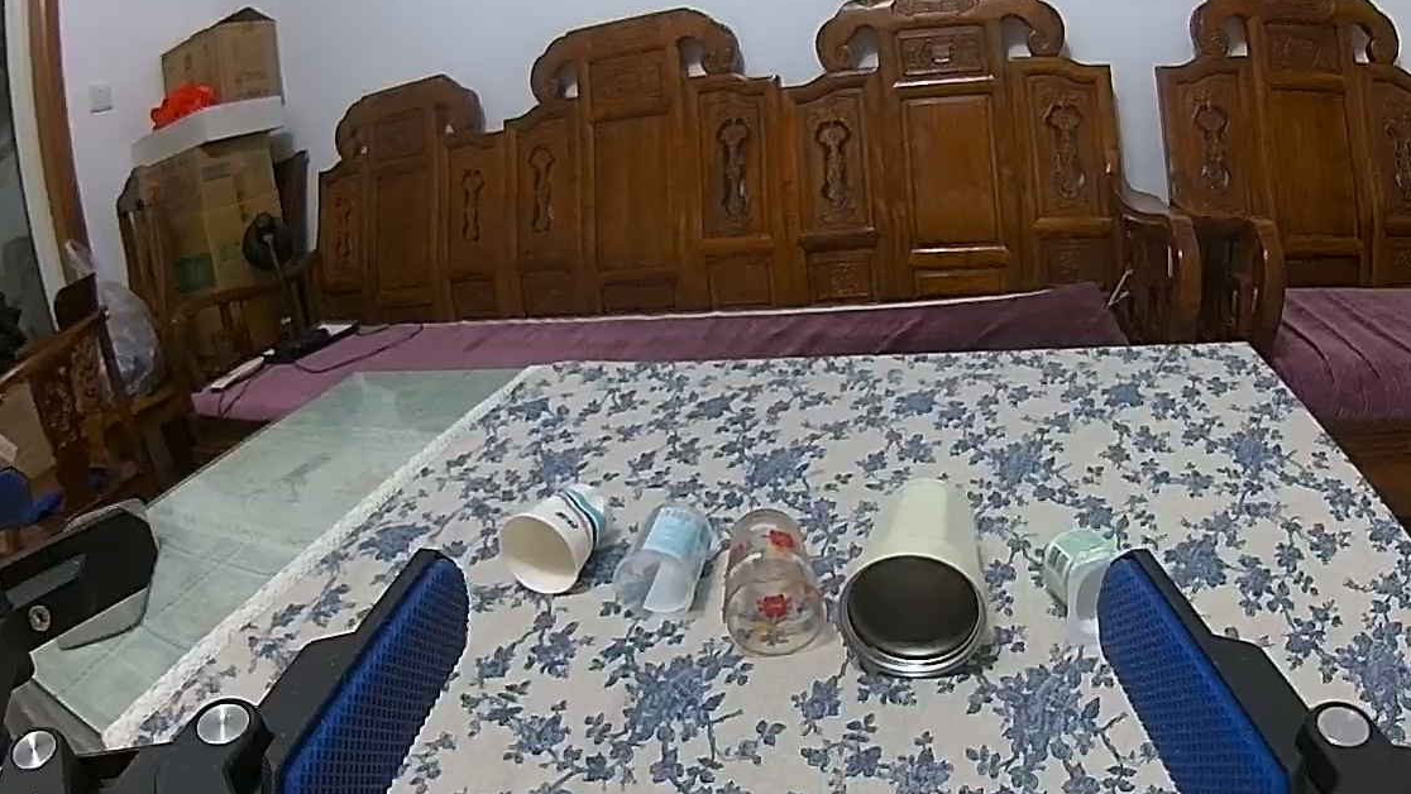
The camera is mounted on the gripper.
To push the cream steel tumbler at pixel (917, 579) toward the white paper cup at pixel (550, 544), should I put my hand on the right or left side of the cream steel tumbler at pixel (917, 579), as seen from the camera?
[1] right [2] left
1
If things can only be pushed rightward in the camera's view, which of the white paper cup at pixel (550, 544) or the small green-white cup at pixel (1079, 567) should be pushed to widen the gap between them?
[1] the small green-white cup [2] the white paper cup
1
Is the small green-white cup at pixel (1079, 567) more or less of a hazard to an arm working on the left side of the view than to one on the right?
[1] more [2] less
2
